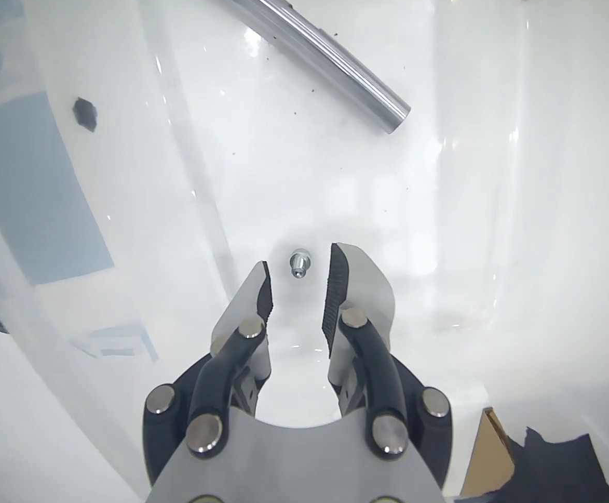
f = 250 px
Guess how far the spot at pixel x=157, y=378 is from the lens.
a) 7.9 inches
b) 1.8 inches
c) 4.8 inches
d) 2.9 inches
a
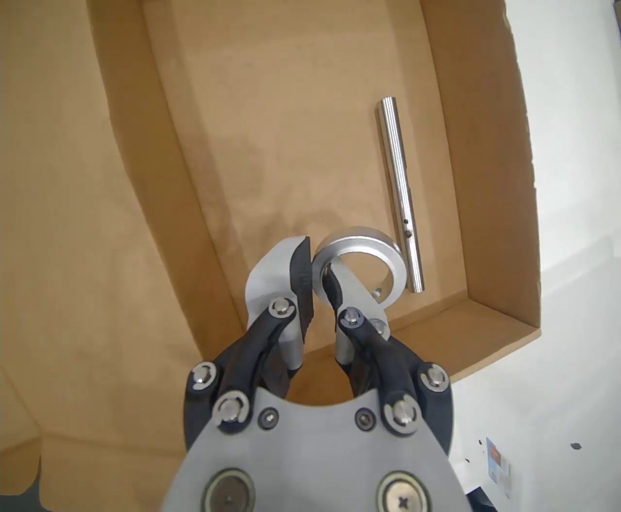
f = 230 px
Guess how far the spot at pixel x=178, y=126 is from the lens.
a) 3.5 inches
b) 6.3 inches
b
